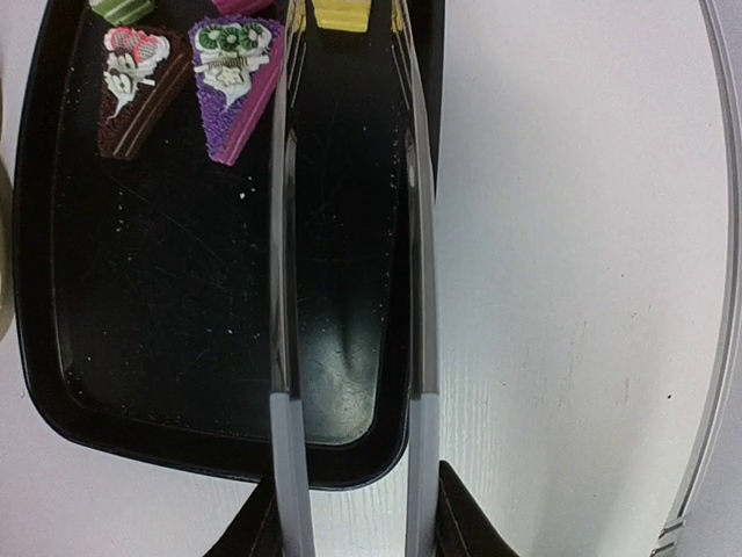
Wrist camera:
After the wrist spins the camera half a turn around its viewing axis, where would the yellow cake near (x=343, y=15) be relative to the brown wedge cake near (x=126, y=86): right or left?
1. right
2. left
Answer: 2
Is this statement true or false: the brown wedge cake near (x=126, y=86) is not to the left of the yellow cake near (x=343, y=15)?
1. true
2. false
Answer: 2
